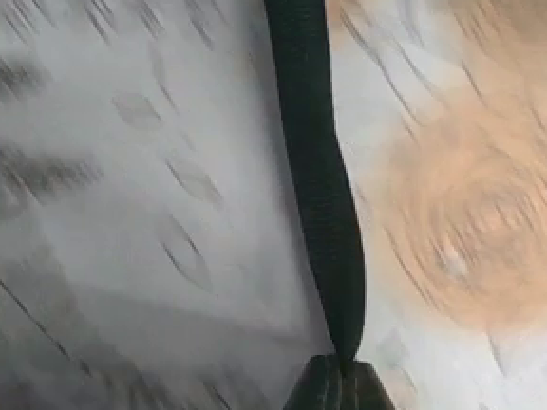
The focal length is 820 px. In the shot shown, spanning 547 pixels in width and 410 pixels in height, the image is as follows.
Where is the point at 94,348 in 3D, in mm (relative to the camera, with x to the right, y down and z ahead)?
(-32, 26, 151)

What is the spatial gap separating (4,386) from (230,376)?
0.041 metres

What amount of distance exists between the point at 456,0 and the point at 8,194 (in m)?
0.086

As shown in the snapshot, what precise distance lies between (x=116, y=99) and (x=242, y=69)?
0.023m

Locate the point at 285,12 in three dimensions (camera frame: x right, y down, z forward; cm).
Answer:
(0.3, -3.3, 14.4)

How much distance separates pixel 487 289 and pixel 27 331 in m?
0.084

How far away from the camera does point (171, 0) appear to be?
0.147m

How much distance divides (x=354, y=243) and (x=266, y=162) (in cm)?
2.1

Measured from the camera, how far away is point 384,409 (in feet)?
0.373

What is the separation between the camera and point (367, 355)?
0.149m

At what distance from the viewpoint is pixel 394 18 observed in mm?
146

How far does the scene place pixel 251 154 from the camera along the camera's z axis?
14.8cm

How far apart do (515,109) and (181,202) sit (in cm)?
6.2

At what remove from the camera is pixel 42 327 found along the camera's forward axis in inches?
5.96

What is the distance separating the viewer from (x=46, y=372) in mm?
152

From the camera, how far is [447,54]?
0.478ft

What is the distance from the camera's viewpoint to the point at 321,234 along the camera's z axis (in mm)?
147

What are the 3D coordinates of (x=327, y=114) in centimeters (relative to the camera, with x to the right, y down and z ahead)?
(1.0, -1.6, 14.5)
